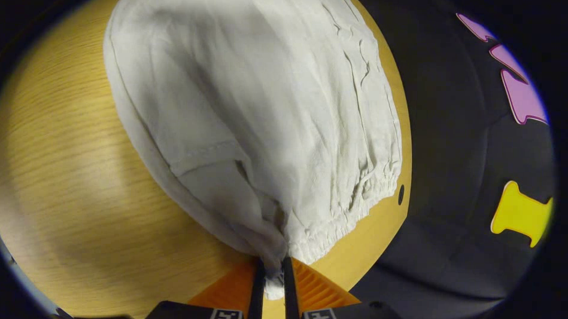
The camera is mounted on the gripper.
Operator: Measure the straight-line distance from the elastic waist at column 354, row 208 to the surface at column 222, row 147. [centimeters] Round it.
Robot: 17 cm
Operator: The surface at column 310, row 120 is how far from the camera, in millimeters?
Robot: 157 mm
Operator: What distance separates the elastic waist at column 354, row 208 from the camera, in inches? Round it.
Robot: 8 in
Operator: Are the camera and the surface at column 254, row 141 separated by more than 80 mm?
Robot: yes
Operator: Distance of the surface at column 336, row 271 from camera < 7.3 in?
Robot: no
